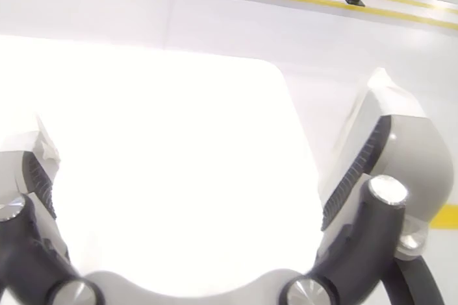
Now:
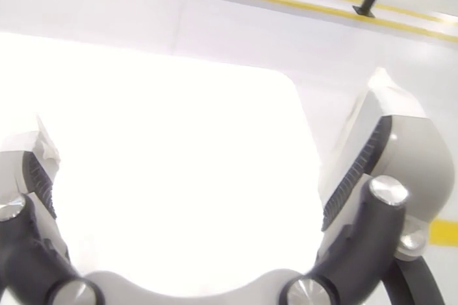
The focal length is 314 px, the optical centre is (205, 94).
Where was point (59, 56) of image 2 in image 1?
[45, 55]
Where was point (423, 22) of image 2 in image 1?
[414, 9]
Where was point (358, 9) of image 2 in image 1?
out of view
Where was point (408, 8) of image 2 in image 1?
out of view
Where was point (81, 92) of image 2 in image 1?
[68, 90]
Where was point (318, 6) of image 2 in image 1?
out of view
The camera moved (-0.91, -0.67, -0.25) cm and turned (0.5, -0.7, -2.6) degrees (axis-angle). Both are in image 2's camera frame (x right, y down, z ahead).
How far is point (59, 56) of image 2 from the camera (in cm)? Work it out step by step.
Same point in image 1: (45, 55)
Lens distortion: small
With the camera's turn undone = (45, 55) rotated by (-0.5, 0.7, 2.6) degrees = (52, 51)
Parallax in x = 52 - 59 = -7 px, too small to triangulate
Estimated depth: about 42.1 cm
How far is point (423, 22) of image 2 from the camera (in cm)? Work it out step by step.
Same point in image 1: (414, 9)
Lens distortion: too large to triangulate
Estimated depth: about 227.2 cm
